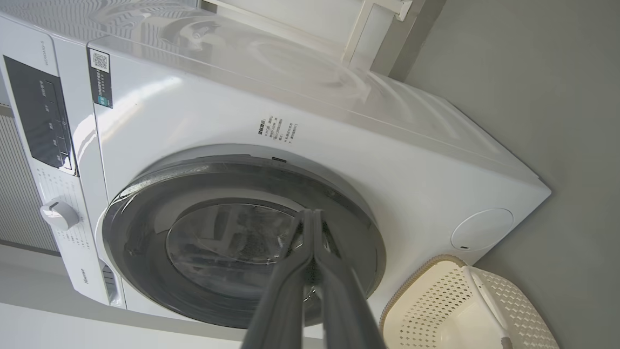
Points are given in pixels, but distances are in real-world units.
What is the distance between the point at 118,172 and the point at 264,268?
0.333m

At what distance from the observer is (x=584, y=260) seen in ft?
1.187

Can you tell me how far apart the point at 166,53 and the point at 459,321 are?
0.698 meters

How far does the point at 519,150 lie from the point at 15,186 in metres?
2.057

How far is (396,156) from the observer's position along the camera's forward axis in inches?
14.19

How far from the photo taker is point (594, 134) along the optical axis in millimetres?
386

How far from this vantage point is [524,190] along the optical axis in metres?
0.395

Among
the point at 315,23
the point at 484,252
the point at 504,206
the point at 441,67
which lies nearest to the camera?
the point at 504,206

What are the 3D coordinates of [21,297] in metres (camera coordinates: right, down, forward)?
(-1.559, 0.664, 1.307)

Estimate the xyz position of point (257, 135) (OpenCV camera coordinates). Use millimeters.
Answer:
(-67, -50, 340)

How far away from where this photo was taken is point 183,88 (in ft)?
1.004

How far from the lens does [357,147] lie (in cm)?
35.1

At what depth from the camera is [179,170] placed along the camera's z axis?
322 millimetres

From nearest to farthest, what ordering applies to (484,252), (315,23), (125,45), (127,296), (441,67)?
1. (125,45)
2. (484,252)
3. (127,296)
4. (441,67)
5. (315,23)

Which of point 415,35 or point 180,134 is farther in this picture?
point 415,35

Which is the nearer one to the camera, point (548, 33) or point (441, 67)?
point (548, 33)

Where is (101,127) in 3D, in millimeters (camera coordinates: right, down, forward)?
(-269, -61, 330)

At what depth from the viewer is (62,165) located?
0.365 metres

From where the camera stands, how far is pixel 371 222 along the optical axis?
373mm

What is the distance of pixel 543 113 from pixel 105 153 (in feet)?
2.383

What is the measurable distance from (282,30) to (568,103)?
0.924 meters

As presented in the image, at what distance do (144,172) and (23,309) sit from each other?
1.722 meters

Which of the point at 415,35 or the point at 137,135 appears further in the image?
the point at 415,35
